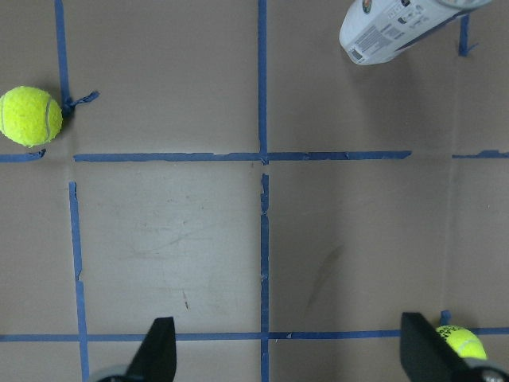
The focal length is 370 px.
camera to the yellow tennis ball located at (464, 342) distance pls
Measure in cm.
43.9 cm.
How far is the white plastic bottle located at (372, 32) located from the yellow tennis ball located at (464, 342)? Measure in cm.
37.2 cm.
